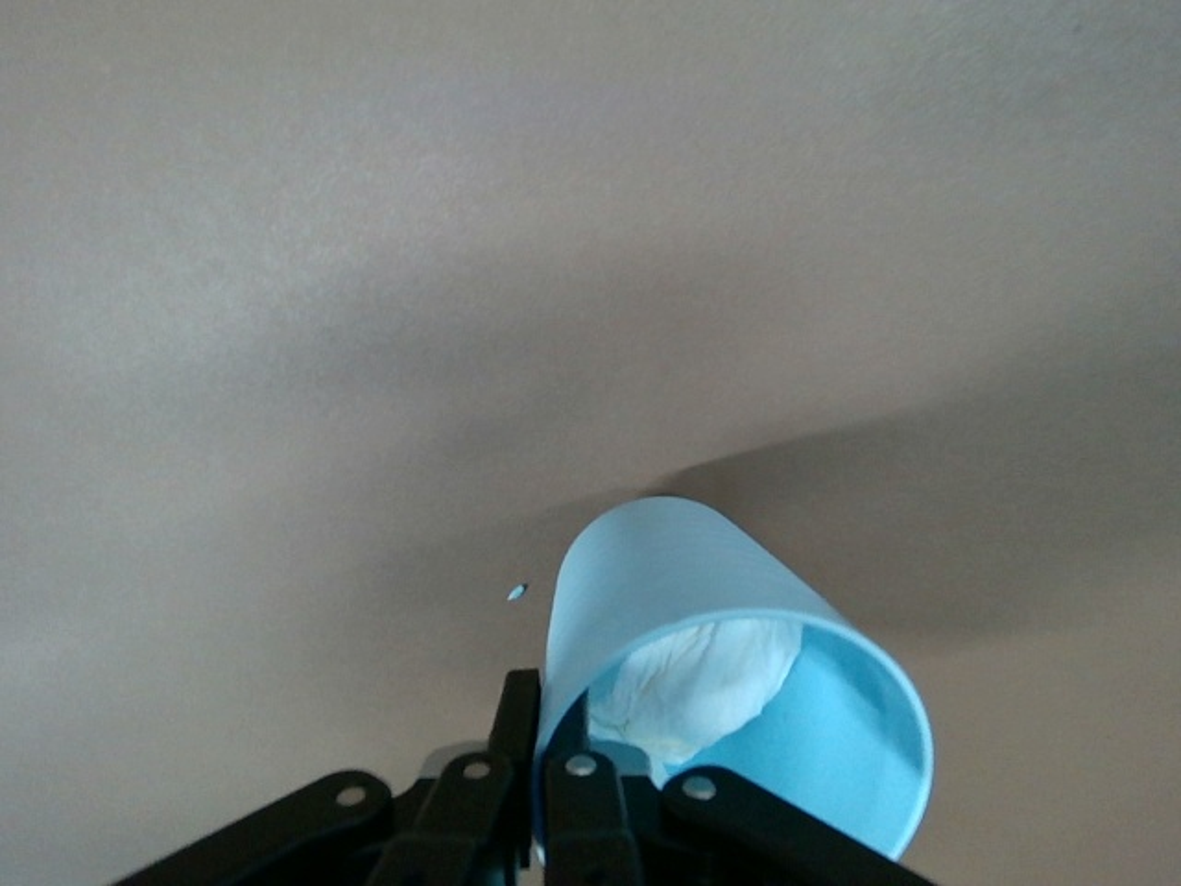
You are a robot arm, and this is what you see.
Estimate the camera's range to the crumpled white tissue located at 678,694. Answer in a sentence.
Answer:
The camera depth at the crumpled white tissue located at 678,694 is 178 millimetres.
